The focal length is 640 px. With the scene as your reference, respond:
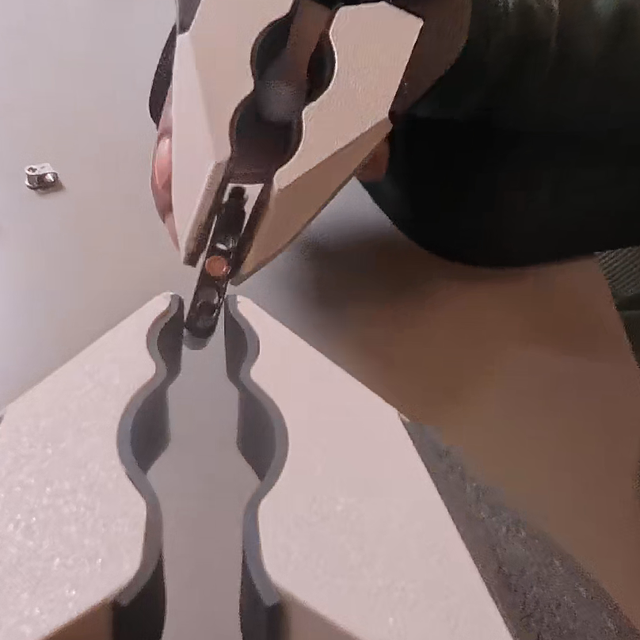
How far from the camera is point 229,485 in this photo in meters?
0.217

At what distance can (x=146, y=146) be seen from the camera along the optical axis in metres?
0.340

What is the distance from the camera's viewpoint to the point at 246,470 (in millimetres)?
223

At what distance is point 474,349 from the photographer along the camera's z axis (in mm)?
295

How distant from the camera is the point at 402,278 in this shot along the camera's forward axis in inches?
12.47

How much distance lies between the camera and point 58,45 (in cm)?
39.2

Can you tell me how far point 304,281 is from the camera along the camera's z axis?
0.980 ft

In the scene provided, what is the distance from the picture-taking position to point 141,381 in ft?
0.327
